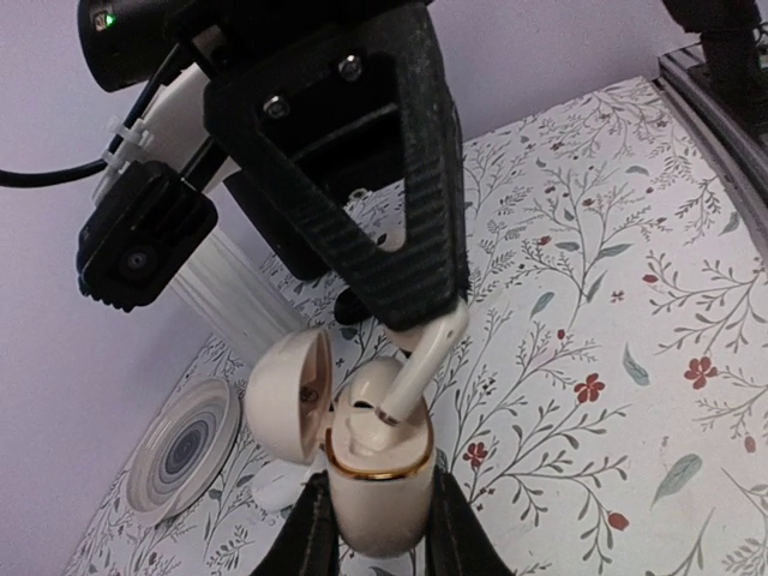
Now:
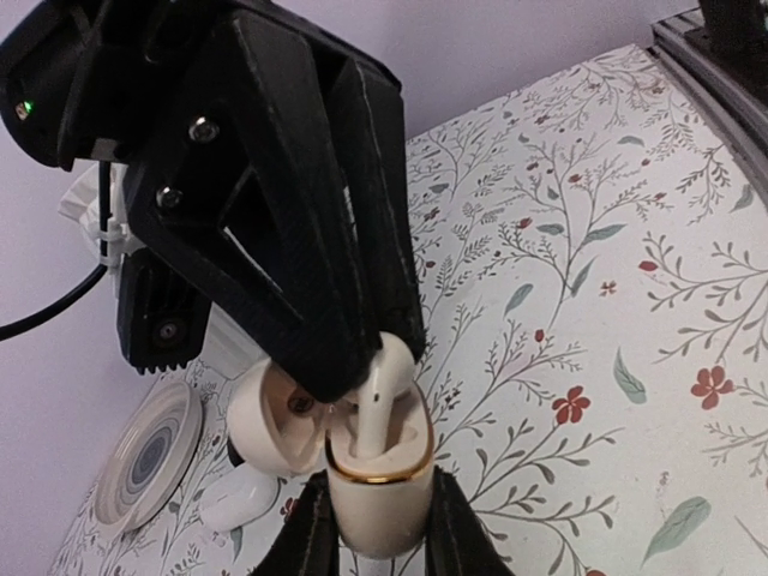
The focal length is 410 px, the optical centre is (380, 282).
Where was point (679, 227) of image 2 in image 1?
[676, 247]
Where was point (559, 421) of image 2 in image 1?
[580, 401]
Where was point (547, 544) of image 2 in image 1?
[576, 495]
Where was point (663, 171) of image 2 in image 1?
[664, 198]
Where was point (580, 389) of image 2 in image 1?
[596, 375]
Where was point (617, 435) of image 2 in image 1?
[627, 409]
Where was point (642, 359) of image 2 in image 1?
[646, 352]
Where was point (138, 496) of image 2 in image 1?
[177, 484]
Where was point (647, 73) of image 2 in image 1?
[653, 107]
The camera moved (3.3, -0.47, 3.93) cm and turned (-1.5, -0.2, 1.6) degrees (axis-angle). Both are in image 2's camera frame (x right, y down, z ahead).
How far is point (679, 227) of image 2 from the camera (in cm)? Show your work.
Match in image 1: (676, 247)
Lens distortion: too large to triangulate
Depth ≈ 18.5 cm
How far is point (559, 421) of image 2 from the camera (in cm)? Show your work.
Match in image 1: (580, 401)
Lens distortion: too large to triangulate
Depth ≈ 16.1 cm
